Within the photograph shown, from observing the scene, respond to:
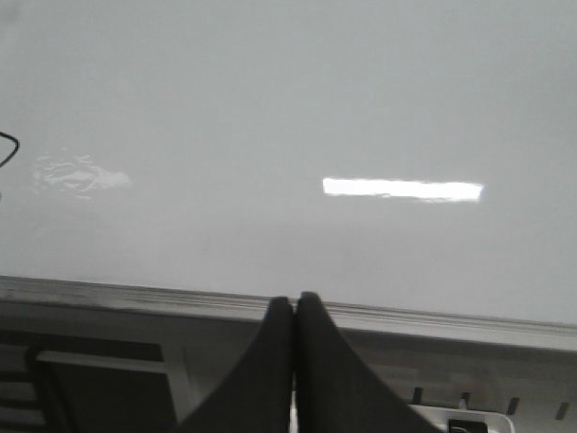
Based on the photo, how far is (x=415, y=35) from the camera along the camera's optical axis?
30.8 centimetres

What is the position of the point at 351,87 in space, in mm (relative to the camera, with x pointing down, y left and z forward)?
(-89, -43, 319)

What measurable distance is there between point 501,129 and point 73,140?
0.311 m

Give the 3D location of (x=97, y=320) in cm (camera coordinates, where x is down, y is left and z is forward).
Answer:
(8.2, 15.2, 37.6)

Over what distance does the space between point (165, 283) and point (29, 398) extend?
0.260m

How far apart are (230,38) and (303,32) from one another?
53 mm

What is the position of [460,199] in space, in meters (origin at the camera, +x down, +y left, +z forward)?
(-0.012, -0.116, 0.311)

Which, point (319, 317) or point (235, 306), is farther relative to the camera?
point (235, 306)

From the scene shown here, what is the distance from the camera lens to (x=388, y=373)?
40.2 cm

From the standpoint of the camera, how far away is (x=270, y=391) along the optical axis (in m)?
0.074

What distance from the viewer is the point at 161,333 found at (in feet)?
1.227

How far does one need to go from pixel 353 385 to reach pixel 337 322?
257mm

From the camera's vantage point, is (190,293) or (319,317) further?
(190,293)

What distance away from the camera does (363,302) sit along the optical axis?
1.078ft

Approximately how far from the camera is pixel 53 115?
1.195 feet

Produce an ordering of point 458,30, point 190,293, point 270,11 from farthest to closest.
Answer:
point 190,293, point 270,11, point 458,30

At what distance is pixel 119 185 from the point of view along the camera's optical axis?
35.6 cm

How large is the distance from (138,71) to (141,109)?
2.8 cm

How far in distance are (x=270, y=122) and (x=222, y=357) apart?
0.719ft

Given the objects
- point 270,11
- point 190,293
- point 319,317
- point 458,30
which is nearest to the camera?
point 319,317

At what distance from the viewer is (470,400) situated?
0.404m

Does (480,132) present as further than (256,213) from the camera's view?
No

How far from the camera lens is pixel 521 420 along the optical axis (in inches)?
15.97
